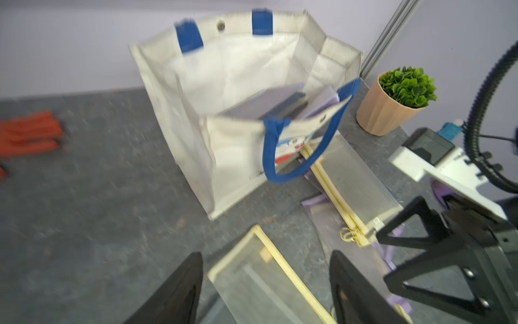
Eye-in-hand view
Q: Work out whether, in its camera frame, the gripper shifts up or down to point straight at the canvas bag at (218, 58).
A: Up
Q: Does the canvas bag appear on the left or right relative to the tool tip?
A: Left
Q: camera to the canvas bag distance pls
A: About 32.4 cm
